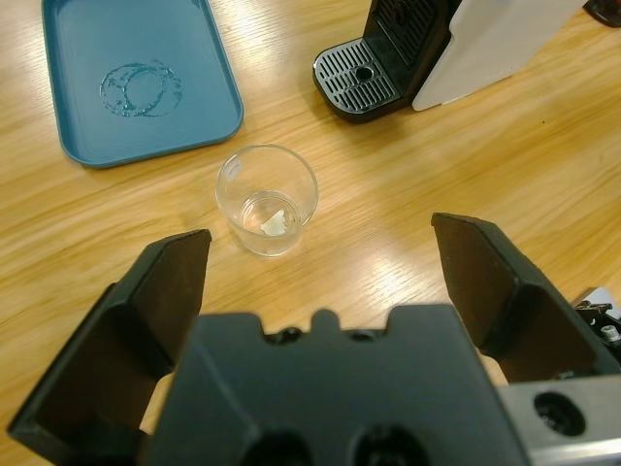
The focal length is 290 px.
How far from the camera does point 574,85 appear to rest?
38.6 centimetres

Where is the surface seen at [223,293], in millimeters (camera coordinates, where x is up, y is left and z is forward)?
(-38, 85, 263)

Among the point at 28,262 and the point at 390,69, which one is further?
the point at 390,69

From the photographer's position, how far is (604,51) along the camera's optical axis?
415 millimetres

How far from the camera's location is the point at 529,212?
13.02 inches

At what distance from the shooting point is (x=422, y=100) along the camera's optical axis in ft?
1.030

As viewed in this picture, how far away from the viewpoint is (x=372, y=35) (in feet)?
0.981

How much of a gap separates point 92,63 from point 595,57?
66.3 centimetres

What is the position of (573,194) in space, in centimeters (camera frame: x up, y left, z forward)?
(6.9, -31.3, 34.6)

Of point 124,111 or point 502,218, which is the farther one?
point 502,218

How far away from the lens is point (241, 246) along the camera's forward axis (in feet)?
0.899

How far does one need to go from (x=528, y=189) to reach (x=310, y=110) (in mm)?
269

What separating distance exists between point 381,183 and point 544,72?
30.2cm

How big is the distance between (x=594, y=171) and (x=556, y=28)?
0.179 meters

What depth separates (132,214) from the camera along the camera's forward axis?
26.5cm

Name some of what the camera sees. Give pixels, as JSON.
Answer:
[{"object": "glass", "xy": [267, 200]}]

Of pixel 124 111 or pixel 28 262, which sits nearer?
pixel 28 262

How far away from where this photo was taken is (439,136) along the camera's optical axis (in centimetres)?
33.4
